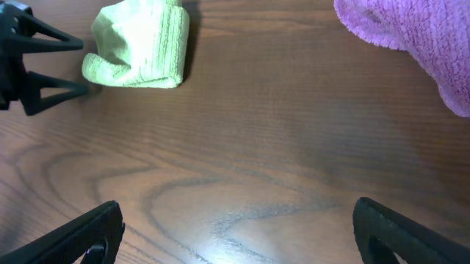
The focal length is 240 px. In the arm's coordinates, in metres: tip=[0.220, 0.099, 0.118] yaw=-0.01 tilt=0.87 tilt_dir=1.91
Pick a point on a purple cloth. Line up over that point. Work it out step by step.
Purple cloth: at (420, 26)
Going straight down, the gripper lands at: (288, 221)
Gap right in the picture ≈ 0.106 m
Gap up in the picture ≈ 0.119 m
Picture right, in the arm's axes = (cos(yaw), sin(yaw)) = (cos(-0.01), sin(-0.01)) = (1.000, -0.010)
Picture up, in the arm's axes = (-sin(yaw), cos(yaw)) = (0.010, 1.000)
Move = gap right · picture right + gap up · picture up = 0.106 · (1.000, -0.010) + 0.119 · (0.010, 1.000) = (0.107, 0.118) m
New position = tip + move = (0.220, 0.099) + (0.107, 0.118) = (0.327, 0.217) m
Length of the move = √(0.107² + 0.118²) = 0.159 m
Lined up before the move (within 0.02 m)? 0.159 ≥ 0.02, so no
